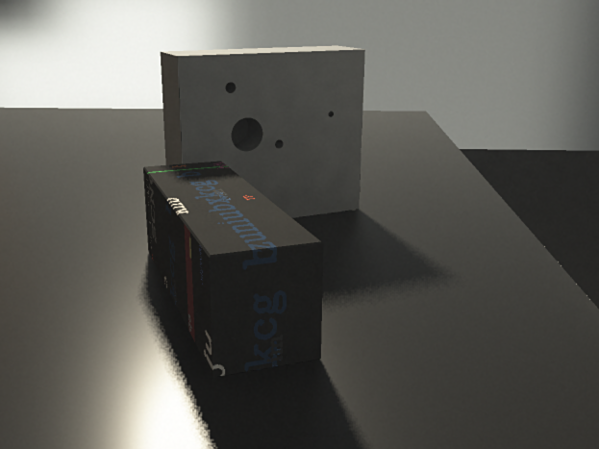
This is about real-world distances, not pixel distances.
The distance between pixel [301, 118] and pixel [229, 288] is 0.24 m.
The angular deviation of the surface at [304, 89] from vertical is 0 deg.
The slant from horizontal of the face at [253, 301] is 90 deg.
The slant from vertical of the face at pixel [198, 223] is 90 deg.
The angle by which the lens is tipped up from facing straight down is 72 deg.
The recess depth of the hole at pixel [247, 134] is 0.03 m.
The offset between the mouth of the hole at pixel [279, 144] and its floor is 0.01 m.
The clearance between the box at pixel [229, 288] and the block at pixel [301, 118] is 0.03 m.
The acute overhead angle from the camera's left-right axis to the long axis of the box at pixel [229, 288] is 69 deg.
